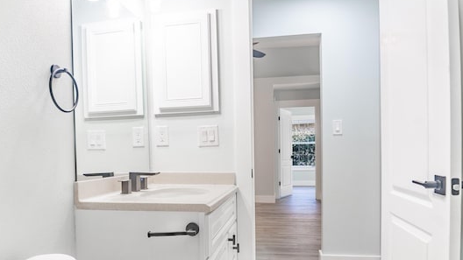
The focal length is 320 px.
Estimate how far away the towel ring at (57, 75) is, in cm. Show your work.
Endpoints: (58, 65), (66, 113)
Physical size ≈ 18.9 cm
Apparent size = √((66 − 58)² + (113 − 65)²) = 49 px
Distance = focal length × physical size / apparent size = 320 × 18.9 / 49 = 123.4 cm
